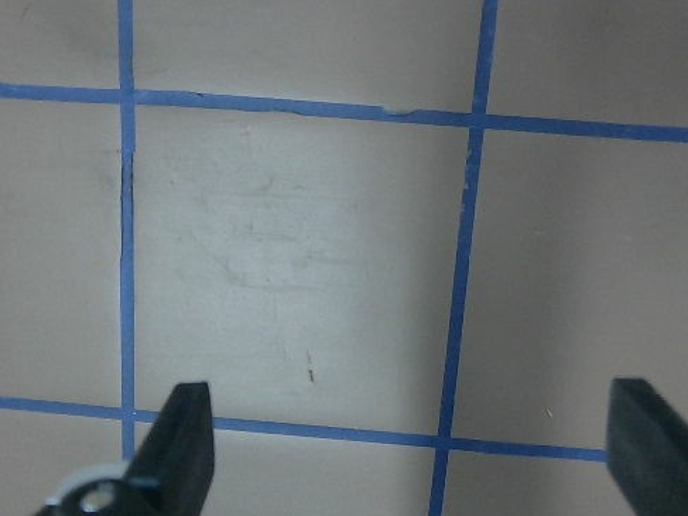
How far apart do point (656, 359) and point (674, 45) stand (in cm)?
21.8

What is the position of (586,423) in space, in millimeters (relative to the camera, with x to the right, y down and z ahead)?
(180, 122, 488)

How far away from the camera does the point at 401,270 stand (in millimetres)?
469

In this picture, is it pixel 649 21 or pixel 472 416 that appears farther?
pixel 472 416

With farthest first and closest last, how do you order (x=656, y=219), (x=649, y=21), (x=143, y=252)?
(x=143, y=252)
(x=656, y=219)
(x=649, y=21)

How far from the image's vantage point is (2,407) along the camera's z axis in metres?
0.52

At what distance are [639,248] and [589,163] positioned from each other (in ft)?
0.23

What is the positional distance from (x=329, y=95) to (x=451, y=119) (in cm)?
8.3

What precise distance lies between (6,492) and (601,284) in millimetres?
484

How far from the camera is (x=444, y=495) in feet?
1.68

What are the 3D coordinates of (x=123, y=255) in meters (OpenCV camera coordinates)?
(-0.158, -0.002, 0.480)

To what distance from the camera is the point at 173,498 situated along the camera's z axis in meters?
0.12

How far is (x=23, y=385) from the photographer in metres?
0.51

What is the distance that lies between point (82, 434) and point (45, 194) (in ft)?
0.61

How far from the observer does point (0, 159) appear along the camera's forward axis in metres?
0.47

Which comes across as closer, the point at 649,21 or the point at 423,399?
the point at 649,21

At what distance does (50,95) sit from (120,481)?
0.41 metres

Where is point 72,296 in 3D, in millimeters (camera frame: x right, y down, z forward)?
(-198, 28, 490)

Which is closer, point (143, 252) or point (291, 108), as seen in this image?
point (291, 108)

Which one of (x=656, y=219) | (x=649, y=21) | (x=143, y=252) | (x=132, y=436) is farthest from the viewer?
(x=132, y=436)

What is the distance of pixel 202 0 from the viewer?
16.98 inches

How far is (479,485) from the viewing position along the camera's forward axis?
0.51m

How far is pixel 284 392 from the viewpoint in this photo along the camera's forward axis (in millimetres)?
498
